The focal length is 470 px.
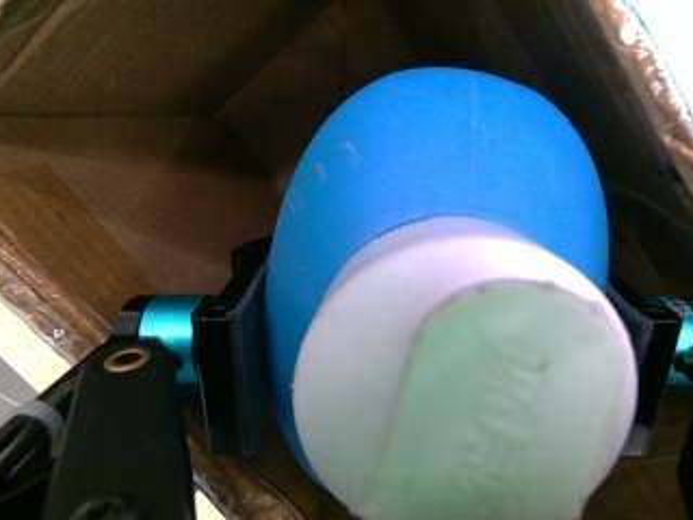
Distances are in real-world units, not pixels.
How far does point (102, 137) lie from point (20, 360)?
233mm

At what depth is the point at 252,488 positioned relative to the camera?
0.253 ft

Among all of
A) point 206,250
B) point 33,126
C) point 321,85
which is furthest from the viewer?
point 321,85

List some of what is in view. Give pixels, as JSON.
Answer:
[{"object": "blue bottle", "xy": [434, 217]}]

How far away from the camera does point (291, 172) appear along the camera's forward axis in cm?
23.4

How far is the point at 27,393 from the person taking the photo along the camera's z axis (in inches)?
41.81

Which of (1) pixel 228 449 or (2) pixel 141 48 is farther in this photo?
(2) pixel 141 48

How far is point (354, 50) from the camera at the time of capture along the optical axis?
0.716 feet

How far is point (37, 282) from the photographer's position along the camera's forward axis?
78 millimetres

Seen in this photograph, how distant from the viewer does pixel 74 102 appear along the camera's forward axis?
11.0 cm

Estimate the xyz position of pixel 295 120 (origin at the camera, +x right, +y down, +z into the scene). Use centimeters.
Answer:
(-2.4, -6.8, 22.8)

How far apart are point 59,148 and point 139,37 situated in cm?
3.0

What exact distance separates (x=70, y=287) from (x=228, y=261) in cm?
6.0

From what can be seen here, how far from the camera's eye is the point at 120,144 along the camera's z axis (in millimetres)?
128

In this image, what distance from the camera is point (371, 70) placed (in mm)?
219

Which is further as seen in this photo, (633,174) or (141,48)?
(141,48)

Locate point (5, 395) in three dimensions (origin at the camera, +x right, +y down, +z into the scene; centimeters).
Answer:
(-75.2, 30.0, 107.0)
